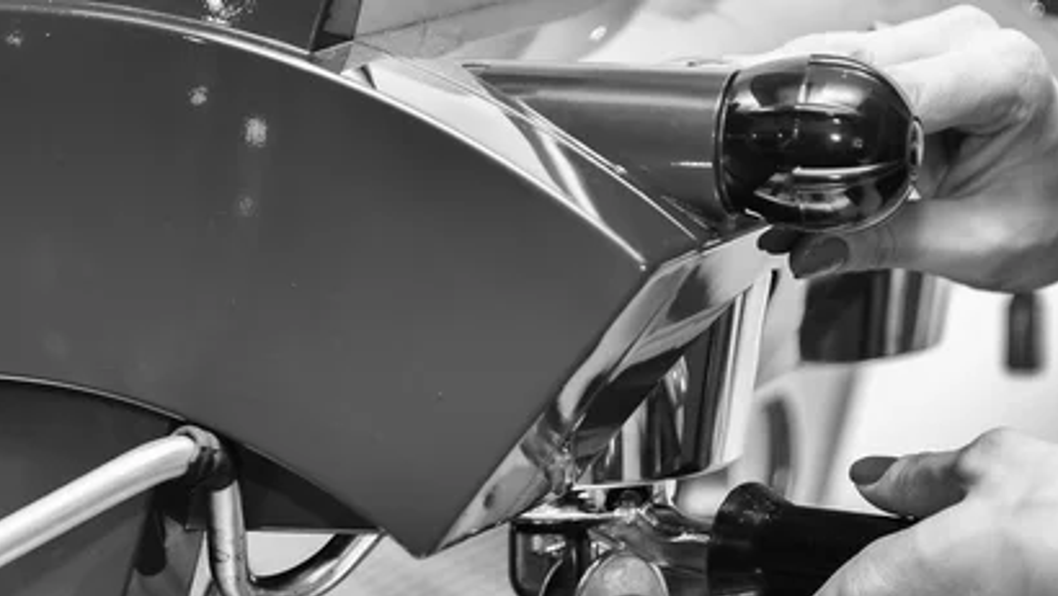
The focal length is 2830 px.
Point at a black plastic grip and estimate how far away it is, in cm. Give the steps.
Position in the image: (780, 550)
Edges: (708, 574), (907, 519)
Apparent size = √((907 - 708)² + (574 - 519)²) = 206 px
Physical size ≈ 6.8 cm
Distance from the camera = focal length × physical size / apparent size = 2830 × 6.8 / 206 = 93.4 cm
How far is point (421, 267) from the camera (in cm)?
78.2
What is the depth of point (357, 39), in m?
0.80
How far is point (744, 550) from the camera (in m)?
0.94
